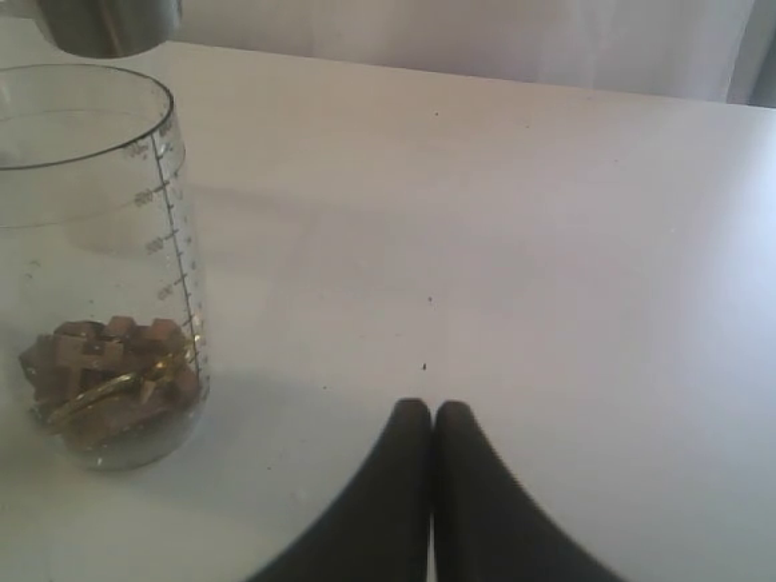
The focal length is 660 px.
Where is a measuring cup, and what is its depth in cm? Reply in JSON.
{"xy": [104, 347], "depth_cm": 24.0}
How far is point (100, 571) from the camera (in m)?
0.251
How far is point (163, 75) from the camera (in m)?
0.664
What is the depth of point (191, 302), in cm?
26.0
